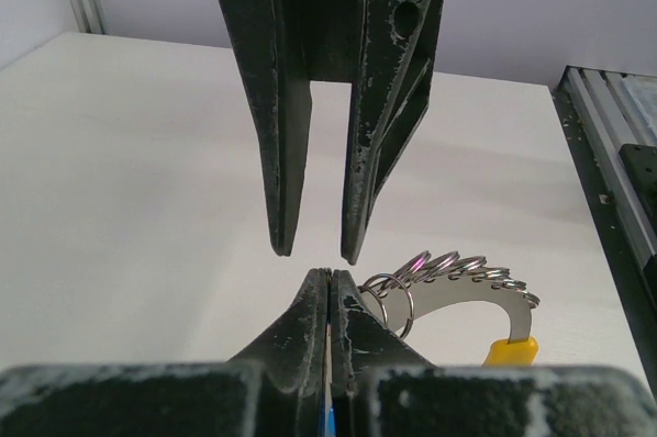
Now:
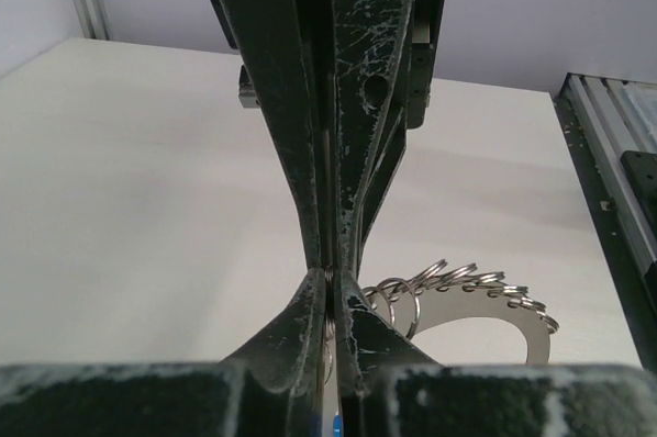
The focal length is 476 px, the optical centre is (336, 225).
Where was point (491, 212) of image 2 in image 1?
[489, 205]
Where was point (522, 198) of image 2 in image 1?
[520, 191]
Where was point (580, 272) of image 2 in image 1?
[578, 266]
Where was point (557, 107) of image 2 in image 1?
[556, 100]
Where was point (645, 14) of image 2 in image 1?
[644, 6]
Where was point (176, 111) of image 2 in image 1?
[172, 105]
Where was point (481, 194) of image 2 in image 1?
[479, 188]
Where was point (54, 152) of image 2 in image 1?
[49, 146]
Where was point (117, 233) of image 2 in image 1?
[112, 227]
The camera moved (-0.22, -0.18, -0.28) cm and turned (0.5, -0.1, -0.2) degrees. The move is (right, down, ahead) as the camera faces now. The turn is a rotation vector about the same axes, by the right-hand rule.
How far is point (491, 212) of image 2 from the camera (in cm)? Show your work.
Same point in image 1: (489, 205)
Lens distortion: small
With the camera's turn undone = (489, 205) rotated by (-0.5, 0.1, 0.2) degrees = (490, 210)
Disparity in y = 210 - 212 = -2 px, too small to triangulate
Depth by eye ≈ 44.3 cm
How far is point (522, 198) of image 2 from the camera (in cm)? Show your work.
Same point in image 1: (520, 191)
Lens distortion: small
With the camera's turn undone = (520, 191) rotated by (-0.5, 0.1, 0.2) degrees = (521, 196)
Disparity in y = 196 - 198 = -2 px, too small to triangulate
Depth by eye ≈ 46.3 cm
